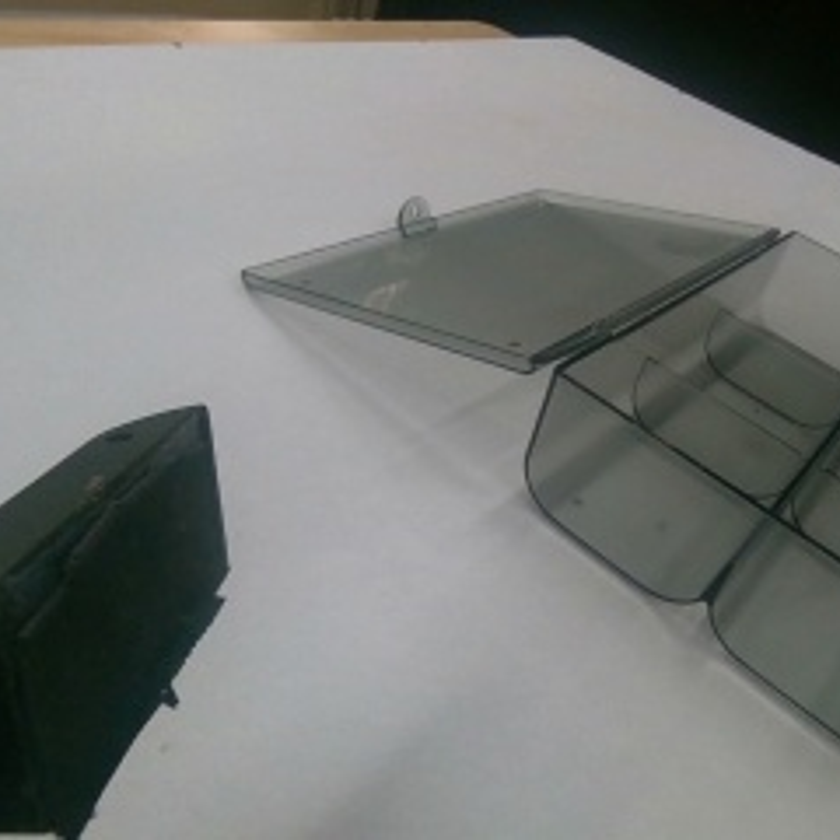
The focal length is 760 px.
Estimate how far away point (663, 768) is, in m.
0.163
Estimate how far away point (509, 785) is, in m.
0.151
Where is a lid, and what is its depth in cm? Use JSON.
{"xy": [509, 281], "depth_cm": 30.5}
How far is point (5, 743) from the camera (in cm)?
6.1
